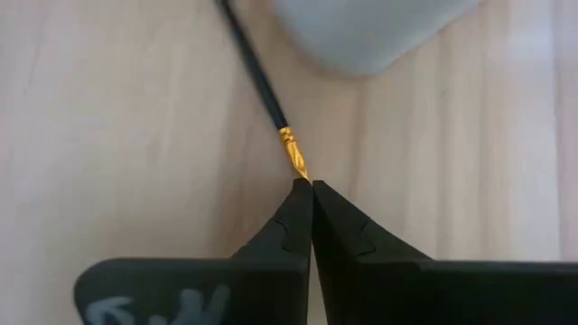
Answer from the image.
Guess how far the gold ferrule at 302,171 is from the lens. The depth is 10.3 cm.
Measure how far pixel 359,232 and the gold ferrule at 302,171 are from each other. Looks like 3.9 cm.
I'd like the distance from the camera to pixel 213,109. Approximately 10.3 cm.
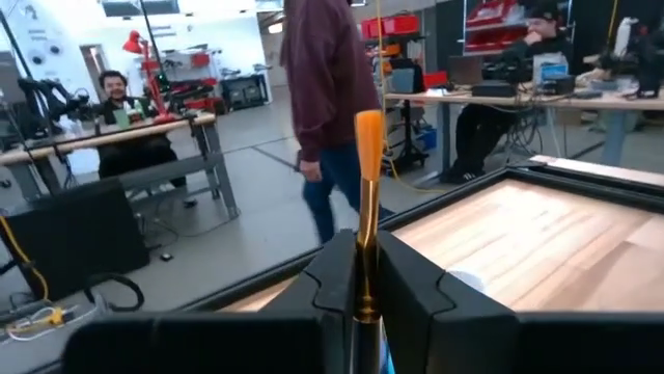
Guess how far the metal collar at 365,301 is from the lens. The depth is 8.9 cm.
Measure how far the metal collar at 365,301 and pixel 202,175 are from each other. Looks like 353.2 cm.
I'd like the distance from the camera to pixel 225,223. Approximately 270.5 cm.
